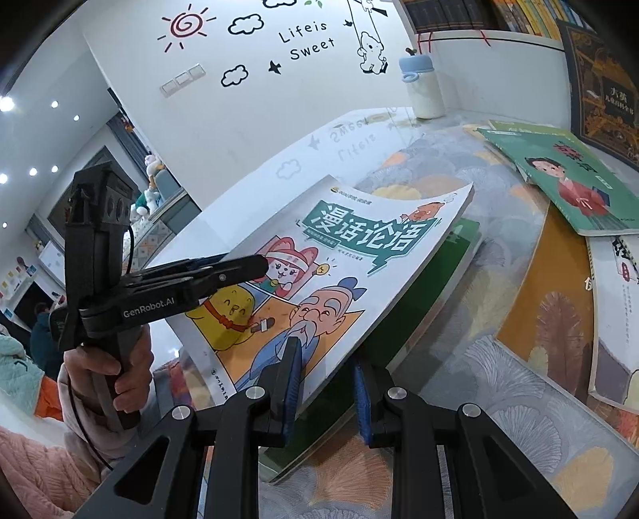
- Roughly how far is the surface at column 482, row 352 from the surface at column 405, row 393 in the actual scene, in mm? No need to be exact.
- About 70 millimetres
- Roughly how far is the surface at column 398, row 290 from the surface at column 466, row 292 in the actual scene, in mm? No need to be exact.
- About 58 millimetres
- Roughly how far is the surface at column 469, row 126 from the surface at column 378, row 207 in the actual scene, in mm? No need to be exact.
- About 305 millimetres
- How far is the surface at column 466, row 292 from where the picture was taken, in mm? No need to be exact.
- About 139 millimetres
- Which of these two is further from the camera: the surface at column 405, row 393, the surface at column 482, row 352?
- The surface at column 482, row 352
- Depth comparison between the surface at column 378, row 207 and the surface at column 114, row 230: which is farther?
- The surface at column 378, row 207
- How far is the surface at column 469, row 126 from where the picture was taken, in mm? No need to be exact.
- About 297 millimetres
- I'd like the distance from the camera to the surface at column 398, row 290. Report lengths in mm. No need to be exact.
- About 121 millimetres
